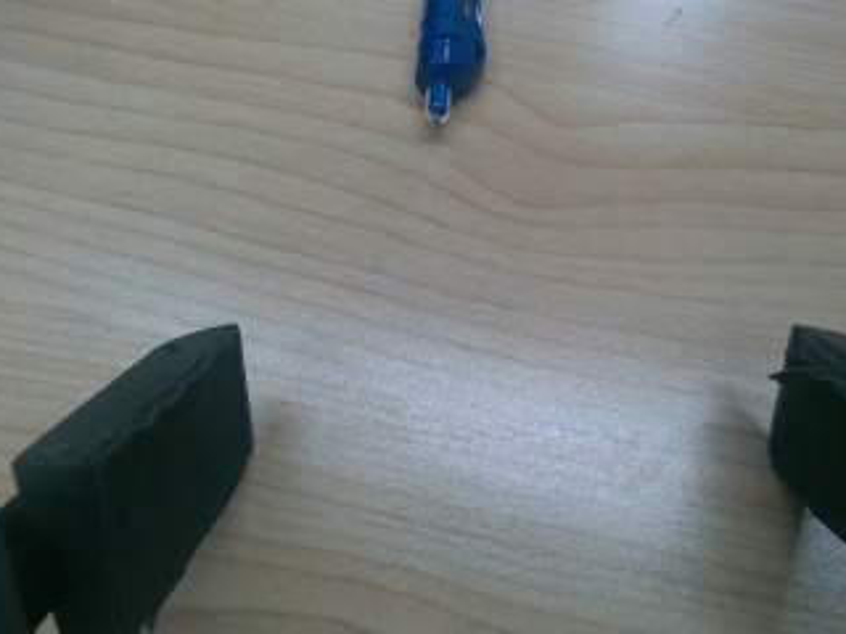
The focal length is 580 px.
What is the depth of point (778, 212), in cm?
12.3
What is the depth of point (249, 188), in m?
0.125
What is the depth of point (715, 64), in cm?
14.4
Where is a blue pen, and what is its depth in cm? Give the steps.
Position in the image: (453, 46)
Edges: (419, 62), (485, 62)
Apparent span = 485 - 419 = 66 px
Physical span ≈ 1.5 cm
Distance from the camera = focal length · physical span / apparent span = 580 · 1.5 / 66 = 13.2 cm
